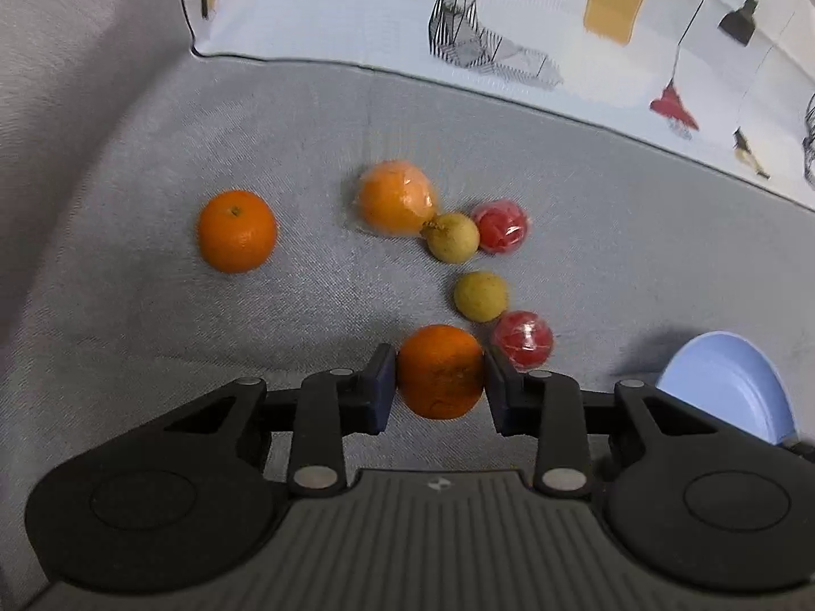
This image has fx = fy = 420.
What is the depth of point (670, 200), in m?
0.33
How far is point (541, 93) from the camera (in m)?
0.33
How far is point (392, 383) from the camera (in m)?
0.13
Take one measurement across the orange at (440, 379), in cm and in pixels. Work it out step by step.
Real span ≈ 3.4 cm
Opposite edges: (440, 325), (440, 419)
Span in pixels = 419 - 325 = 94 px
